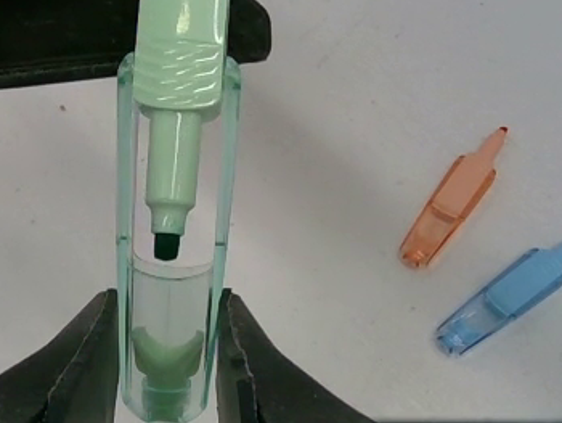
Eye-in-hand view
Input: Distance from the spot at <106, 230> to the spot at <254, 57>?
A. 31 centimeters
B. 21 centimeters
Output: A. 31 centimeters
Input: closer one? the spot at <506, 187> / the spot at <37, 399>
A. the spot at <37, 399>
B. the spot at <506, 187>
Output: A. the spot at <37, 399>
Input: Do you think the spot at <254, 57> or the spot at <238, 254> is closer to the camera?
A. the spot at <254, 57>
B. the spot at <238, 254>
Output: A. the spot at <254, 57>
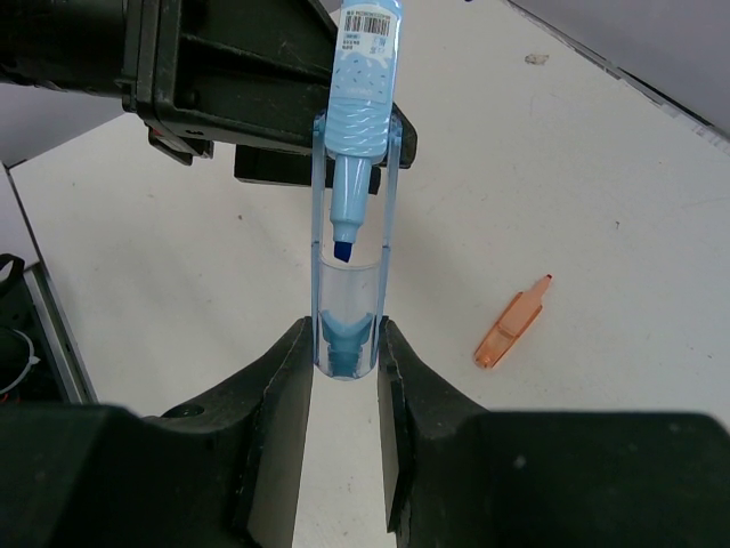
Input: Distance from the spot at <606, 54> to the spot at <505, 324>?
A. 11 centimeters
B. 44 centimeters
C. 22 centimeters
Output: B. 44 centimeters
Input: closer one? the spot at <505, 324> / the spot at <414, 81>
A. the spot at <414, 81>
B. the spot at <505, 324>
Output: B. the spot at <505, 324>
Input: Do you think the spot at <79, 309> or the spot at <606, 54> is closer to the camera?
A. the spot at <606, 54>
B. the spot at <79, 309>
Output: B. the spot at <79, 309>
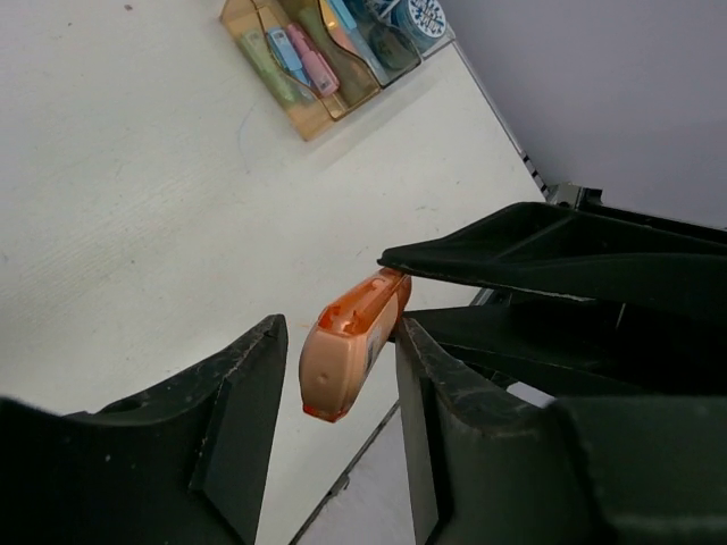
Input: Distance from the spot at <378, 182> to the spot at <91, 110>?
A. 50 centimeters
B. 30 centimeters
C. 133 centimeters
D. 81 centimeters
Output: B. 30 centimeters
Input: closer one? the spot at <228, 405> / the spot at <540, 357>
A. the spot at <228, 405>
B. the spot at <540, 357>
Output: A. the spot at <228, 405>
Input: Do you think the spot at <90, 235> or the spot at <378, 182> is closer to the camera?
A. the spot at <90, 235>
B. the spot at <378, 182>
Output: A. the spot at <90, 235>
